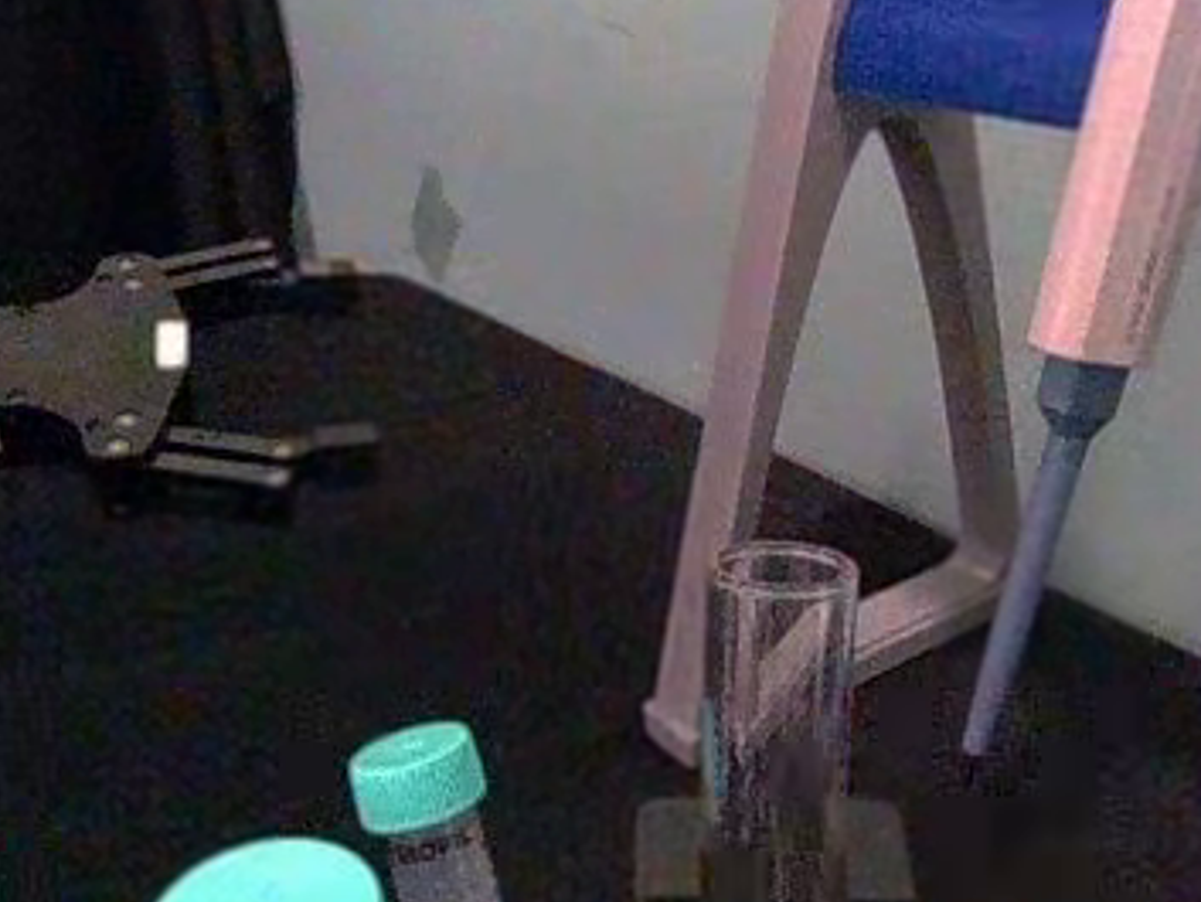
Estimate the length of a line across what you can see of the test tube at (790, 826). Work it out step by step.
Real span ≈ 1.4 cm
Opposite edges: (710, 825), (842, 828)
Apparent span = √((842 - 710)² + (828 - 825)²) = 132 px
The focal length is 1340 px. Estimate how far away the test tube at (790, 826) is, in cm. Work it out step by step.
Distance from the camera = focal length × real span / apparent span = 1340 × 1.4 / 132 = 14.2 cm
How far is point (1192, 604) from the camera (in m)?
0.469
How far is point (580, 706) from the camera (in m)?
0.452
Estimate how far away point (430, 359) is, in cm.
76.3
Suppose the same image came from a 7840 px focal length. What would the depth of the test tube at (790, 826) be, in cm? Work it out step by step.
Distance from the camera = focal length × real span / apparent span = 7840 × 1.4 / 132 = 83.2 cm
